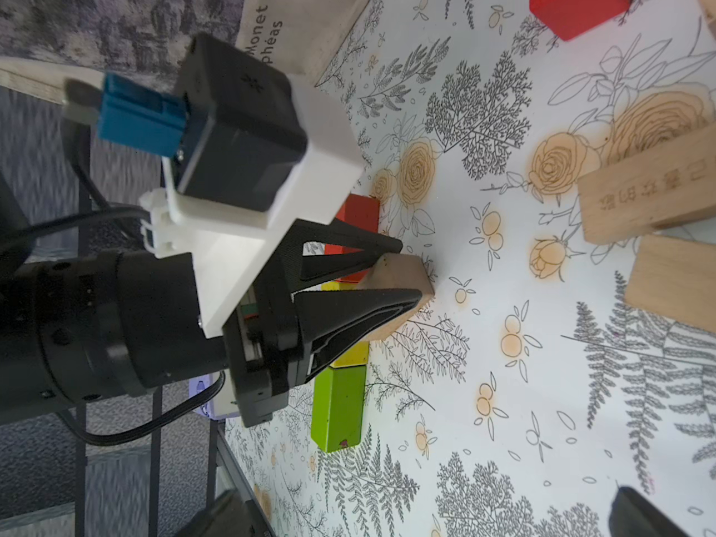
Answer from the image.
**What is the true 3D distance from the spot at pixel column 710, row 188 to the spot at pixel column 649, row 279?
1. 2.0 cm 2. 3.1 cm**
2

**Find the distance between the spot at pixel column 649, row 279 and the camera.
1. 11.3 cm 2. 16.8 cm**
1

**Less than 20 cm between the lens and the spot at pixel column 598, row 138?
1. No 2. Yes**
2

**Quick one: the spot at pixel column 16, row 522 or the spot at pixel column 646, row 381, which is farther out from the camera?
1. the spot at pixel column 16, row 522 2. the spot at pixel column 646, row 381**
1

